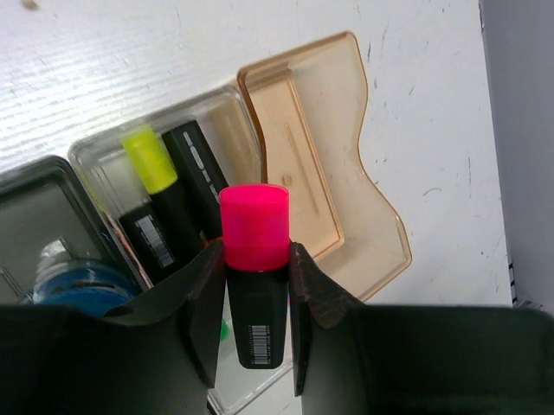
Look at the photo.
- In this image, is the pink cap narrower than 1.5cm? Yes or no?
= no
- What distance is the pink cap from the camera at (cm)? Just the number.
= 12.1
